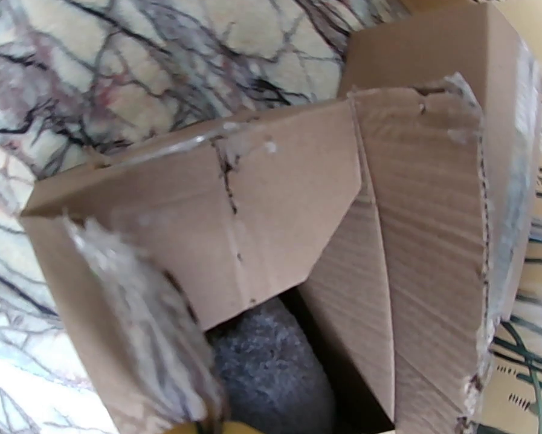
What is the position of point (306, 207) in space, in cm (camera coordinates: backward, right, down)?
(-15.5, 1.3, -0.4)

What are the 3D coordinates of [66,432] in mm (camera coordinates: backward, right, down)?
(-266, -164, 179)

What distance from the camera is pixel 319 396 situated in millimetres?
211

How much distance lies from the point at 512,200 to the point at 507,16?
260 millimetres

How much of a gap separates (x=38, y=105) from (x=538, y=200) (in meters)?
0.828

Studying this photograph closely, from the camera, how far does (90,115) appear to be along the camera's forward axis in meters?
0.254

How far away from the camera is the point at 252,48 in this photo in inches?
12.42

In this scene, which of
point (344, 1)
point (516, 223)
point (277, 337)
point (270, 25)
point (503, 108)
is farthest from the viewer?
point (344, 1)

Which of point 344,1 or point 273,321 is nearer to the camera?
point 273,321

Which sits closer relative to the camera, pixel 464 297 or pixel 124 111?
pixel 464 297

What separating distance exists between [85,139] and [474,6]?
1.014 ft

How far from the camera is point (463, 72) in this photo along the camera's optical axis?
251 millimetres

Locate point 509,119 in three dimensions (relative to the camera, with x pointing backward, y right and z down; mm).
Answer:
(-247, 179, -72)

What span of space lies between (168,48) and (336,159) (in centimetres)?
18.6

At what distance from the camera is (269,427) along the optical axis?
18.9 centimetres

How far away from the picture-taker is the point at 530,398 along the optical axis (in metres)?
0.593

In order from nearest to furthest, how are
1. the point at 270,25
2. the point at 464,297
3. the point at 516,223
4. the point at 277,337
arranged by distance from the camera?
the point at 464,297, the point at 277,337, the point at 516,223, the point at 270,25

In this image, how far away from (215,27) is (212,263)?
0.764ft

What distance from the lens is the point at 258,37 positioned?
31.7cm

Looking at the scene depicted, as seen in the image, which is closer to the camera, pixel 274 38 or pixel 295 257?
pixel 295 257

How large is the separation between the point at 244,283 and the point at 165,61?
0.672 ft

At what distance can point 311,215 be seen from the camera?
0.518ft

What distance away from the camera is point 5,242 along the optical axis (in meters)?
0.230
